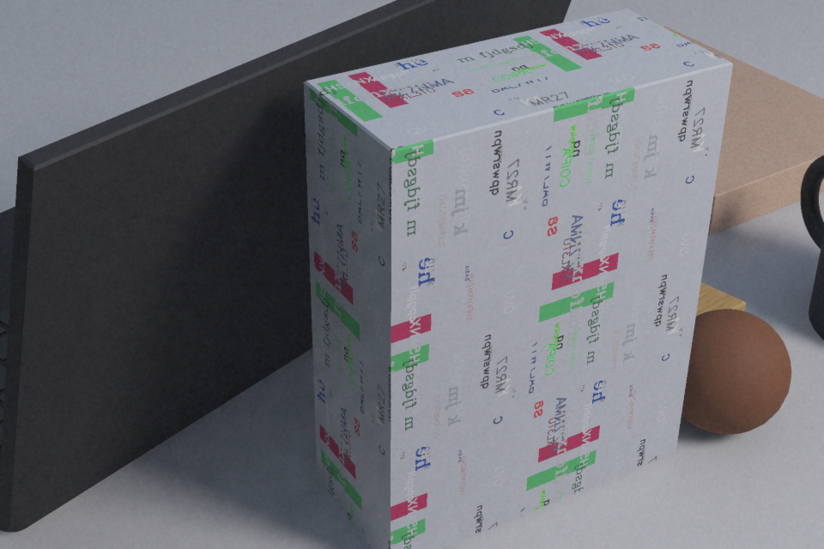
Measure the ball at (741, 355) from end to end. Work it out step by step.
Physical size ≈ 5.4 cm
Edge pixels: (730, 434), (748, 313)
Size in the image = √((748 − 730)² + (434 − 313)²) = 122 px
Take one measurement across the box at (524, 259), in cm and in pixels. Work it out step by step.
Physical size ≈ 19.9 cm
Edge pixels: (516, 34), (533, 510)
Size in the image = √((533 − 516)² + (510 − 34)²) = 476 px
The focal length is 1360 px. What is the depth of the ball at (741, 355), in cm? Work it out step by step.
Depth = focal length × physical size ÷ size in the image = 1360 × 5.4 ÷ 122 = 60.2 cm
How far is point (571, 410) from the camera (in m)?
0.558
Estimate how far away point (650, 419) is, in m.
0.590
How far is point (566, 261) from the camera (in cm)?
51.4
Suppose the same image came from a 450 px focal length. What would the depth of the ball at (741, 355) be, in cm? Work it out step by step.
Depth = focal length × physical size ÷ size in the image = 450 × 5.4 ÷ 122 = 19.9 cm
